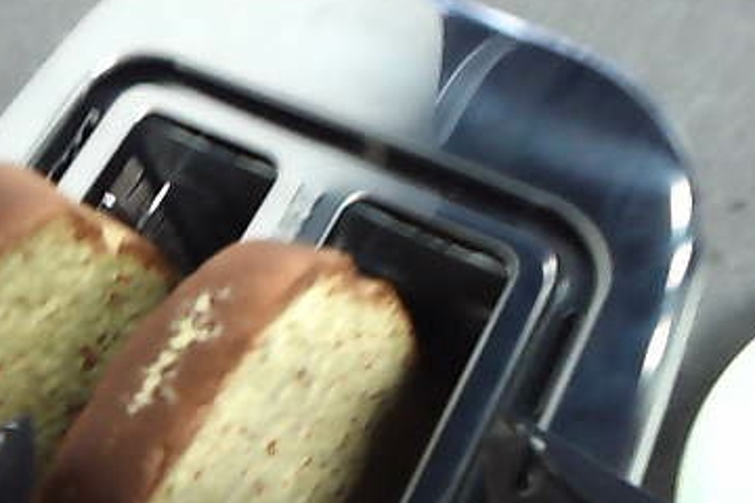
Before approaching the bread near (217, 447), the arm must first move 0.7 centimetres to the left and 0.7 centimetres down.
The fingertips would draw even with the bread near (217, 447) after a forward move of 1.1 centimetres.
